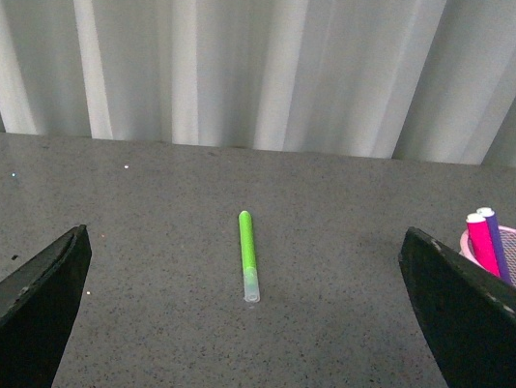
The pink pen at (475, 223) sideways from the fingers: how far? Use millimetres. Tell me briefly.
Close to 229 mm to the right.

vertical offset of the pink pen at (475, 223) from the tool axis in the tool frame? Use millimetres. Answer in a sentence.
You'd move 146 mm down.

